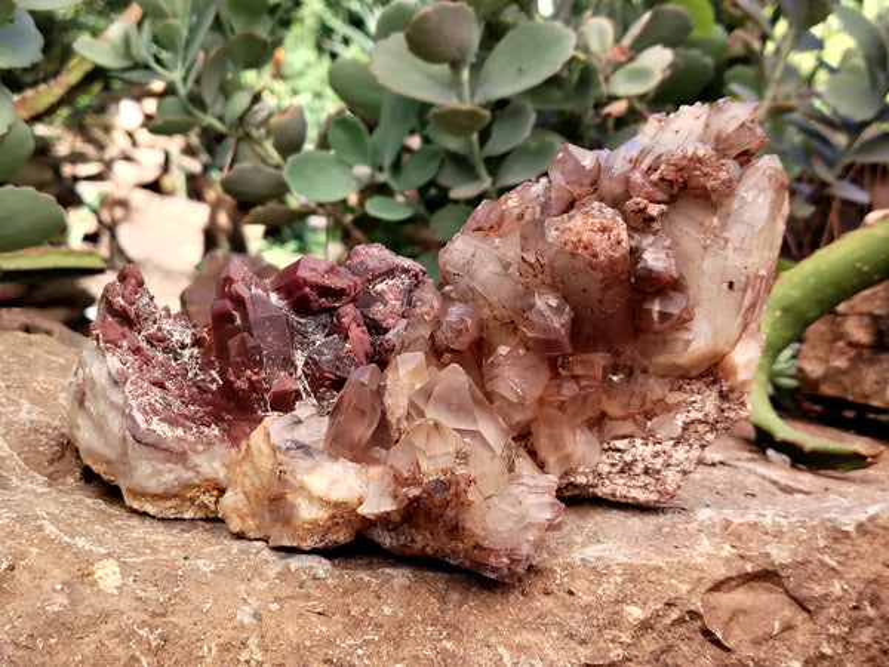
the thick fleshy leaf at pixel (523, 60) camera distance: 46 cm
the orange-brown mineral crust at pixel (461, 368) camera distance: 34 cm
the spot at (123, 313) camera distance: 36 cm
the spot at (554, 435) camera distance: 35 cm
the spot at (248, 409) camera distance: 35 cm
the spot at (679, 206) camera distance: 34 cm
